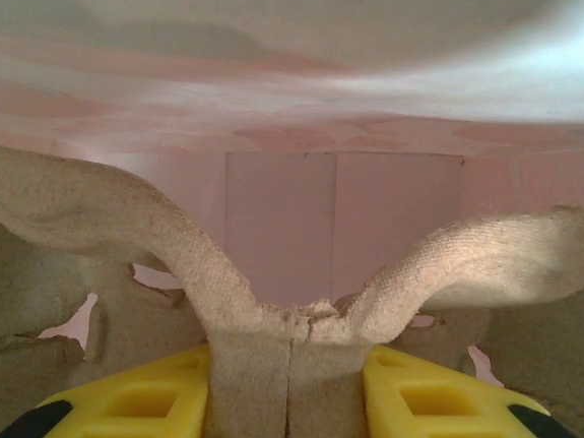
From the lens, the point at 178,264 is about 0.06m away.
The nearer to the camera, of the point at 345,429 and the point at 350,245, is the point at 345,429.
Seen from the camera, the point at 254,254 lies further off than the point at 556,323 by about 0.13m.
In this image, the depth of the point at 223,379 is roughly 0.06m.
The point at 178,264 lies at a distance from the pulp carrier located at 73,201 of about 0.02m.
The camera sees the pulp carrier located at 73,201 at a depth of 0.07m.
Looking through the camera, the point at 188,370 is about 0.08m away.
